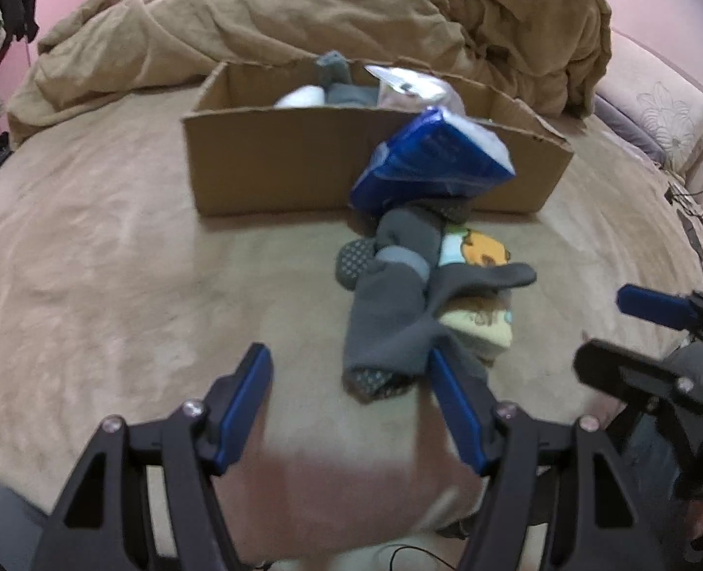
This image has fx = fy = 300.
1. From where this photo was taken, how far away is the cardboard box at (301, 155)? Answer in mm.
It's about 138 mm away.
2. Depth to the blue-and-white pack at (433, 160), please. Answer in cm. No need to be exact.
Somewhere near 12 cm.
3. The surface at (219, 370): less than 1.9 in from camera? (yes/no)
no
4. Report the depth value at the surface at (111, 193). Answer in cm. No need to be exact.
Somewhere near 17 cm.
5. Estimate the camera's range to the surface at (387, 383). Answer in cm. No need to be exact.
12 cm or so.
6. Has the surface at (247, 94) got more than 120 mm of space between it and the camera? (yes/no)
yes
